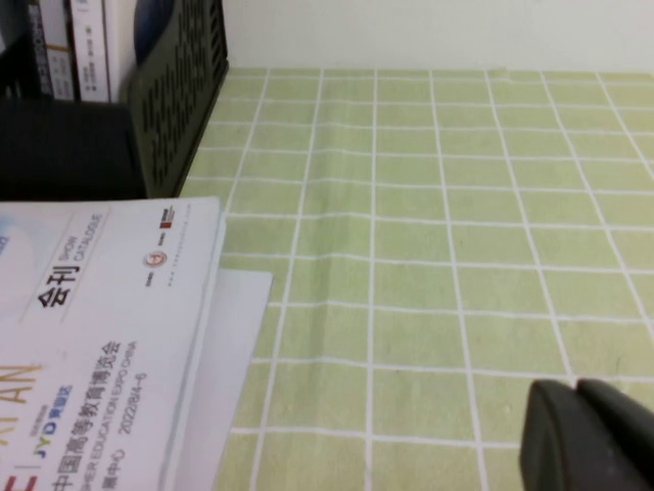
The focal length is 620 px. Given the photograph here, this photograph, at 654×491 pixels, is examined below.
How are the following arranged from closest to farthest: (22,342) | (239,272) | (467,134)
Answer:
(22,342) → (239,272) → (467,134)

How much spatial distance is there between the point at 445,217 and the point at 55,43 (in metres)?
0.254

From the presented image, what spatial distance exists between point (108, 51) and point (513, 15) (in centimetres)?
38.5

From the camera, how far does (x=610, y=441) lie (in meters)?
0.090

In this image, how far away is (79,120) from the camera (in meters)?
0.328

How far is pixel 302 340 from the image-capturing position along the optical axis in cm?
32.9

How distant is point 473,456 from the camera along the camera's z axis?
0.913ft

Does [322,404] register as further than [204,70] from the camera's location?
No

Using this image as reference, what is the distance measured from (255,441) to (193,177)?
0.230 meters

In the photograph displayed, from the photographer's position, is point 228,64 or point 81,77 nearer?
point 81,77

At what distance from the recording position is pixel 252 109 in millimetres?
532

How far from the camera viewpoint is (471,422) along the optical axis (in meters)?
0.291

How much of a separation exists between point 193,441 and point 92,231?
0.125m

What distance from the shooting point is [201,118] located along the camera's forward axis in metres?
0.499

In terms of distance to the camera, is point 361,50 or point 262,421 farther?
point 361,50

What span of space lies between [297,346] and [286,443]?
0.190ft

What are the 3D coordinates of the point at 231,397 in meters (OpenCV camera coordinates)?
(-0.042, 0.070, 0.299)

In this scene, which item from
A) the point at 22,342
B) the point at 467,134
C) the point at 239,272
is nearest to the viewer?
the point at 22,342

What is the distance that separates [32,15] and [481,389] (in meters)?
0.293

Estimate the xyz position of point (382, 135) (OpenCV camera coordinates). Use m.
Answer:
(0.051, -0.094, 0.498)

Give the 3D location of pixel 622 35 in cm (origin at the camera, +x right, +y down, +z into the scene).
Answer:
(27.6, -19.8, 56.6)

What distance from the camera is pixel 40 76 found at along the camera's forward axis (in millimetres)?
351

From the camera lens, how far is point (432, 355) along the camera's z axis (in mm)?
322
